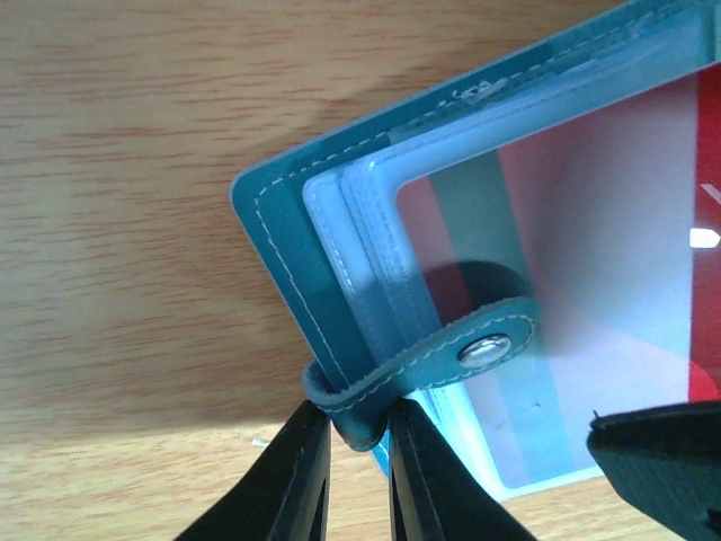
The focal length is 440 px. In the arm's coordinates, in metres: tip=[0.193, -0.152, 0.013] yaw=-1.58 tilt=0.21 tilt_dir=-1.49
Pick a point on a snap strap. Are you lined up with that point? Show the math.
Snap strap: pixel (491, 335)
Going straight down, the gripper lands at: (359, 423)
Gap right in the picture ≈ 0.024 m
Gap up in the picture ≈ 0.024 m
Picture right, in the arm's axes = (cos(yaw), sin(yaw)) = (cos(-1.58), sin(-1.58)) = (-0.009, -1.000)
Picture up, in the arm's axes = (-sin(yaw), cos(yaw)) = (1.000, -0.009)
Move = gap right · picture right + gap up · picture up = 0.024 · (-0.009, -1.000) + 0.024 · (1.000, -0.009) = (0.024, -0.024) m
Target = tip + move = (0.193, -0.152) + (0.024, -0.024) = (0.217, -0.176) m
Distance to move = √(0.024² + (-0.024)²) = 0.034 m
Lined up (within 0.02 m)? 0.034 ≥ 0.02, so no
